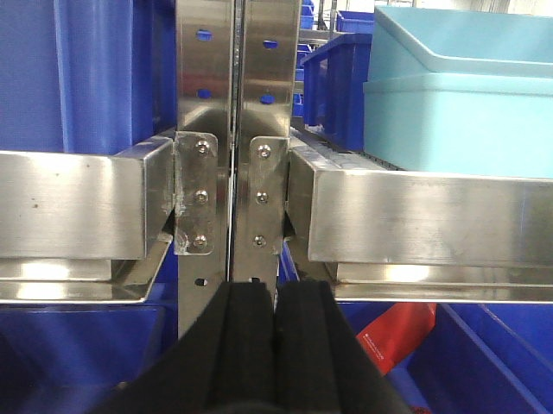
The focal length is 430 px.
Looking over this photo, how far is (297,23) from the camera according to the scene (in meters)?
0.355

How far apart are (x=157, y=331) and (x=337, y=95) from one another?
1.777 ft

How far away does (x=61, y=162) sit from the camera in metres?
0.262

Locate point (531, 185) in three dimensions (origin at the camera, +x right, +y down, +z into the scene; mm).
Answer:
(186, -1, 302)

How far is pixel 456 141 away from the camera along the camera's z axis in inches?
15.90

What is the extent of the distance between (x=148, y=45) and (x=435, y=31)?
0.408m

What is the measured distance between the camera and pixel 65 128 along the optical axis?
0.297m

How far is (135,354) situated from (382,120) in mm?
685

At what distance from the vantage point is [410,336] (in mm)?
965

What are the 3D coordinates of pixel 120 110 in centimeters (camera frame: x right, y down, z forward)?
(-11.4, -6.0, 33.3)

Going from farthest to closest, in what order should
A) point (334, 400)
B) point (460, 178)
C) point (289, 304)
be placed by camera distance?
point (460, 178) → point (289, 304) → point (334, 400)

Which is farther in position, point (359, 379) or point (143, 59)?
point (143, 59)

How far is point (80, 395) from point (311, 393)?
101.3cm

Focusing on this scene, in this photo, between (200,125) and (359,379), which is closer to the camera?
(359,379)

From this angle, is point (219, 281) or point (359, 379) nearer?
point (359, 379)

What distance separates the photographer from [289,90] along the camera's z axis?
14.95 inches

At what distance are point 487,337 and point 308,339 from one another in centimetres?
98.6

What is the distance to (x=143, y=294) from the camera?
1.079 feet

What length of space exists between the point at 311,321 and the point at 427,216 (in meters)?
0.230

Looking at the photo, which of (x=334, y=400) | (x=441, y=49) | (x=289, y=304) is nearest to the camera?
(x=334, y=400)

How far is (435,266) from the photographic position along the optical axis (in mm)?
305

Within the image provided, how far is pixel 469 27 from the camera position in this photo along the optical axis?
0.598 meters

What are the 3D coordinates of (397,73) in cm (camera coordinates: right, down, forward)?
(15.1, -13.3, 49.7)
